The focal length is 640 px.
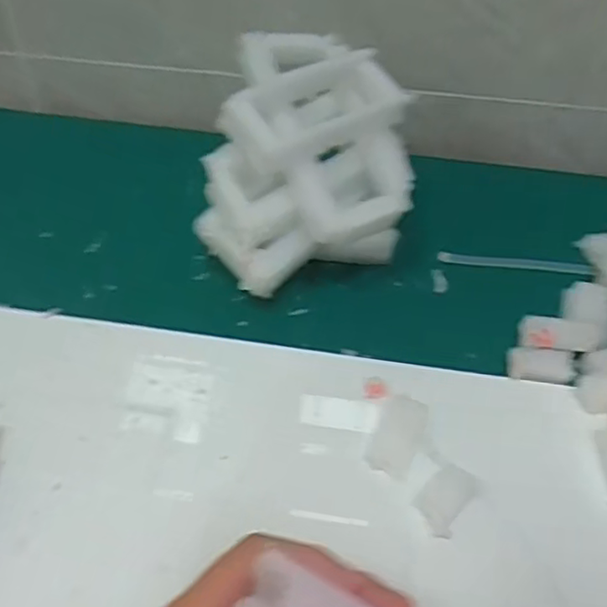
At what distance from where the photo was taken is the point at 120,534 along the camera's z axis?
0.403m

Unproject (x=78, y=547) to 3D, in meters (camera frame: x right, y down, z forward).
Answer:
(-0.138, 0.149, 0.396)

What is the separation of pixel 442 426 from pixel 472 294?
138mm

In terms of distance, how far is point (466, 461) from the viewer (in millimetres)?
444

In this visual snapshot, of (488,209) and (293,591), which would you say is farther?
(488,209)

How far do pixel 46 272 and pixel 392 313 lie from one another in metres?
0.297

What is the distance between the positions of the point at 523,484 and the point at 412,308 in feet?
0.526

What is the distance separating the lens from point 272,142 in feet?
1.513

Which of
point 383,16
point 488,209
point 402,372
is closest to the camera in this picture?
point 402,372

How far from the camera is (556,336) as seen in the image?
19.41 inches

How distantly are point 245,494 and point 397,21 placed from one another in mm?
460

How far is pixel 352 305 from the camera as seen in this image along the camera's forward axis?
1.729 ft

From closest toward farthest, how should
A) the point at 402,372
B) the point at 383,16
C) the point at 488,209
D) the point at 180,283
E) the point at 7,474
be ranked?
the point at 7,474 < the point at 402,372 < the point at 180,283 < the point at 383,16 < the point at 488,209

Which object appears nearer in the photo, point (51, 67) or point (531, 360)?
point (531, 360)

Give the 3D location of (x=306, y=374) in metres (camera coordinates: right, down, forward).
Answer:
(0.002, 0.053, 0.479)

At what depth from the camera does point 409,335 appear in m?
0.513

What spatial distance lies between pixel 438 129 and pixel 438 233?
0.134 m

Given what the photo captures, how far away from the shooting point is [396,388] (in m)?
0.467

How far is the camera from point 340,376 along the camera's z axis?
477 millimetres

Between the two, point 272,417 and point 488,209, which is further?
point 488,209

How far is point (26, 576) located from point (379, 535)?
21.5 cm

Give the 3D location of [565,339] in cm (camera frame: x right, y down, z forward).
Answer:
(20.0, 2.7, 49.3)

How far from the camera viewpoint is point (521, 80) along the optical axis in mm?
639
